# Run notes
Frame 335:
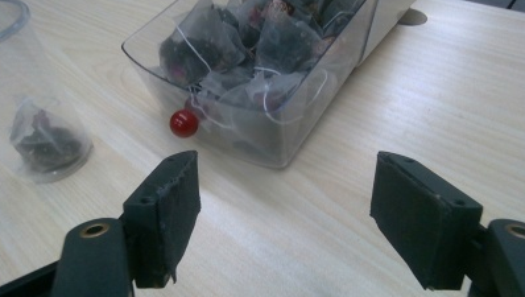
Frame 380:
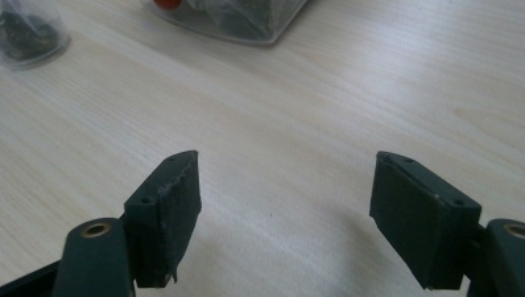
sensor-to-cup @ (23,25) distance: 16.2 centimetres
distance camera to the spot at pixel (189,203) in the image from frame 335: 8.6 centimetres
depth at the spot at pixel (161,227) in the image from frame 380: 6.6 centimetres
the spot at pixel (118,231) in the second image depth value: 6.0 centimetres
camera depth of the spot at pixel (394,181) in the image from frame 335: 8.4 centimetres
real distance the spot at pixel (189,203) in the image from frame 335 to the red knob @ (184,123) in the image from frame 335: 9.5 centimetres
